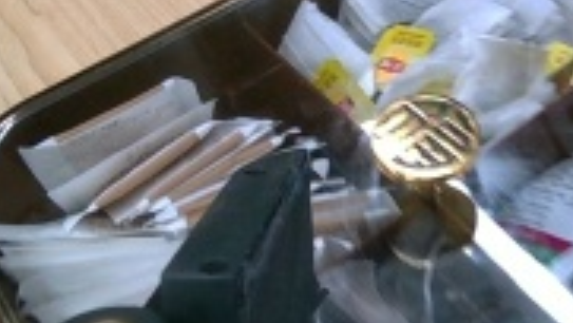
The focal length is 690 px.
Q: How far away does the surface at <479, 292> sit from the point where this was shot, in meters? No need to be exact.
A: 0.20
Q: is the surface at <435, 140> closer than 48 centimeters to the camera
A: Yep.
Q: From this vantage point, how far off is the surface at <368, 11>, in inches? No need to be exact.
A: 12
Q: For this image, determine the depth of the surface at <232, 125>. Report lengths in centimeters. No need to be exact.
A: 29
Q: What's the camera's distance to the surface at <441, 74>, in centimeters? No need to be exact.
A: 26
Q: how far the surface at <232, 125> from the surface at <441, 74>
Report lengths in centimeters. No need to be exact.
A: 9
